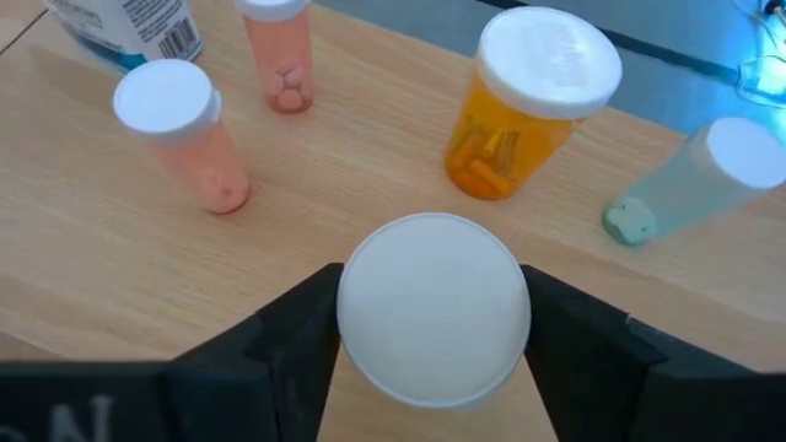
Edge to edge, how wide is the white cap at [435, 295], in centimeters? about 4.4 centimeters
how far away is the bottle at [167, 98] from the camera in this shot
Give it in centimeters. about 11.1 centimeters
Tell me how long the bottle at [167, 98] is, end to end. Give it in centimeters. about 5.9 centimeters
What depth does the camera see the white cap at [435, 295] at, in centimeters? about 9.0 centimeters
